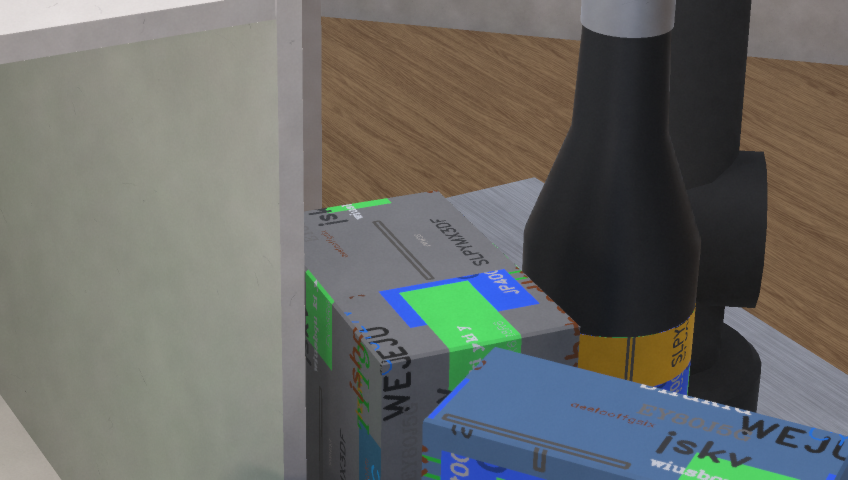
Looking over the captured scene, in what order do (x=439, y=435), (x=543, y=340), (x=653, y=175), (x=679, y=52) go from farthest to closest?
1. (x=679, y=52)
2. (x=653, y=175)
3. (x=543, y=340)
4. (x=439, y=435)

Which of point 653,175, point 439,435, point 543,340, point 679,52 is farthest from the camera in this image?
point 679,52

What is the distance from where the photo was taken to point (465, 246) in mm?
550

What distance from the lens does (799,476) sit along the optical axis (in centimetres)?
40.8

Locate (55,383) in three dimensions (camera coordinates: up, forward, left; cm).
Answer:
(-5.4, 70.6, 13.9)

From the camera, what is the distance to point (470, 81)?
12.087 ft

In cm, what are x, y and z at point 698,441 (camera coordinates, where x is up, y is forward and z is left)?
(-4.5, 42.0, -6.2)

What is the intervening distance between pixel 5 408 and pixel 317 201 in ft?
5.598

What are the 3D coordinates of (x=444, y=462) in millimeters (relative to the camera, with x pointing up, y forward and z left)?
(-51, 429, -5)

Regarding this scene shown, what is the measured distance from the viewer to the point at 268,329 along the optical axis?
0.508m

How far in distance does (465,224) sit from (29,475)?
253 mm

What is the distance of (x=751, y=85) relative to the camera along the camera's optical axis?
3694mm

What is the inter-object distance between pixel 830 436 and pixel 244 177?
0.172 metres

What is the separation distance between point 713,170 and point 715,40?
0.051 metres

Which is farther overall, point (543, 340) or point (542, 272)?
point (542, 272)

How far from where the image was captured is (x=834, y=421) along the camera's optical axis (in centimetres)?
79.2

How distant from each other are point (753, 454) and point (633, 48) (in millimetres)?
204

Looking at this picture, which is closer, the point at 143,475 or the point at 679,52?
the point at 143,475

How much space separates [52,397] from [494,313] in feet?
0.855

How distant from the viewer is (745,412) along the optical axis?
432mm

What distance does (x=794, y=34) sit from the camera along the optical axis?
149.77 inches

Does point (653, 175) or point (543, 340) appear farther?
point (653, 175)

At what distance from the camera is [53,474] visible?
2.393 ft
